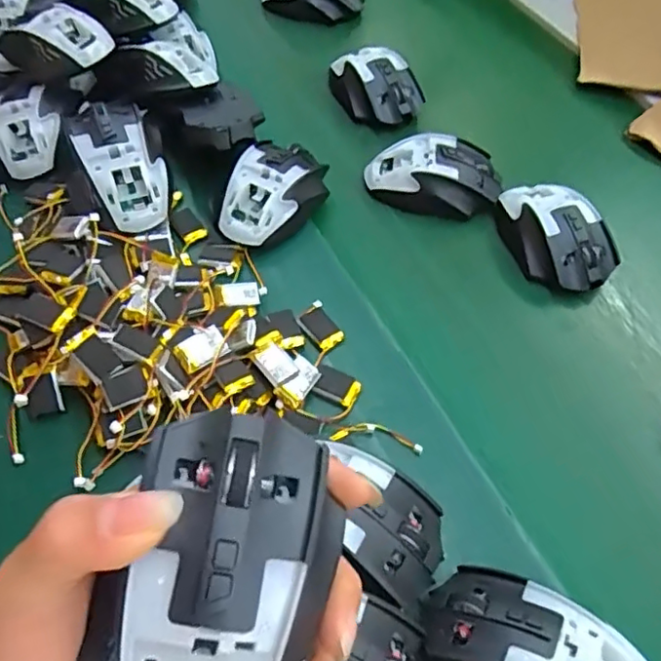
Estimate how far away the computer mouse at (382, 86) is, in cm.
60.5
